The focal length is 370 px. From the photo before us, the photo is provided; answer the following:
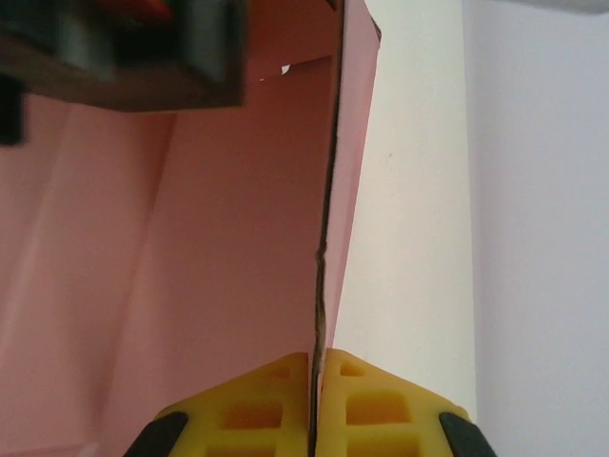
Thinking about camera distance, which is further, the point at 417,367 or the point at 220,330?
the point at 417,367

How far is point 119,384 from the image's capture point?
0.490ft

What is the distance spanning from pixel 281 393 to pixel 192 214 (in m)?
0.10

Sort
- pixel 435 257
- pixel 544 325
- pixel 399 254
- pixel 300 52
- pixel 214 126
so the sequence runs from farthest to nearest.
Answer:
pixel 544 325
pixel 435 257
pixel 399 254
pixel 214 126
pixel 300 52

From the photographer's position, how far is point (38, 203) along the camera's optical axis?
125mm

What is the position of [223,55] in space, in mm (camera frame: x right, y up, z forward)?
(-17, 35, 74)

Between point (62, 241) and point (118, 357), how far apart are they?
53 mm

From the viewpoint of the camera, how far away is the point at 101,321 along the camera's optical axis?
0.14 meters

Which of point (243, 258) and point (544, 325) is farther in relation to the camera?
point (544, 325)

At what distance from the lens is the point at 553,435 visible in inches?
18.68

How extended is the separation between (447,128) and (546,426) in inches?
16.11

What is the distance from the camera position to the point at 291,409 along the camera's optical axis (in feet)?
0.21

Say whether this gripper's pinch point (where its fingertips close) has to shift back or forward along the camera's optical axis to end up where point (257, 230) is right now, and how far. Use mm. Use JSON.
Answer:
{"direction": "forward", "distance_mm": 49}

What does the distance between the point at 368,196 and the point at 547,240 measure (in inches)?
10.91

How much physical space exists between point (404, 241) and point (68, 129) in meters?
0.26

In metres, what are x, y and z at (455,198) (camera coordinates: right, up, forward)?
(0.160, 0.032, 0.398)

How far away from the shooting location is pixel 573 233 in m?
0.40

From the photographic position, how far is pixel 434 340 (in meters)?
0.38

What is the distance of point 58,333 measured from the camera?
0.434ft

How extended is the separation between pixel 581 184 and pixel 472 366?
9.76 inches

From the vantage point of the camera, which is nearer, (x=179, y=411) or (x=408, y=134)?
(x=179, y=411)

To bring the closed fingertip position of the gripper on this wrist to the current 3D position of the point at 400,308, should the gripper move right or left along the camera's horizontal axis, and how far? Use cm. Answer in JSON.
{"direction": "right", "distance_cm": 8.0}

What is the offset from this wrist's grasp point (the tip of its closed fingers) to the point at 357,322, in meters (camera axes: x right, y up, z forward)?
(0.037, -0.034, 0.181)

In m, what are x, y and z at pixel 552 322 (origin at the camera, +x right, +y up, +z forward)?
(0.296, -0.113, 0.442)

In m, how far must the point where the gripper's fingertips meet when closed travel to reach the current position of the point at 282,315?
0.04

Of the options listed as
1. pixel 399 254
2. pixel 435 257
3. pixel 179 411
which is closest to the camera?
pixel 179 411

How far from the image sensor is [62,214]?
0.429 feet
